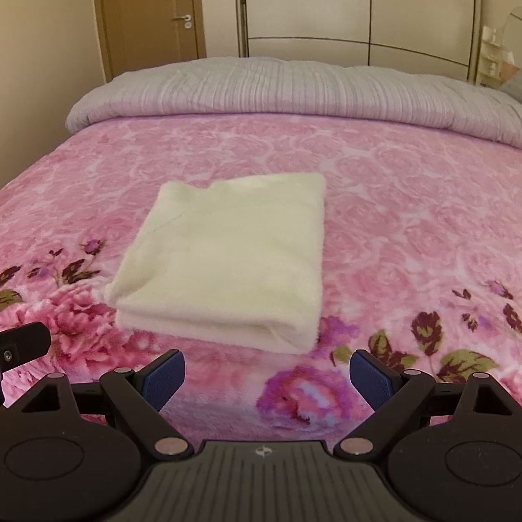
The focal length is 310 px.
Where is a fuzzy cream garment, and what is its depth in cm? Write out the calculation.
Pixel: (222, 263)
Edges: (124, 258), (321, 264)
Span in the image = √((321 - 124)² + (264 - 258)²) = 197 px
True span ≈ 20.9 cm
Depth = focal length · true span / span in the image = 310 · 20.9 / 197 = 32.9 cm
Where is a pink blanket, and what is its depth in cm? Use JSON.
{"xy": [445, 276], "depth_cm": 37.2}
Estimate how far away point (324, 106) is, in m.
0.865
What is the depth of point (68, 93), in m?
1.578
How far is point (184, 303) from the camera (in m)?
0.278
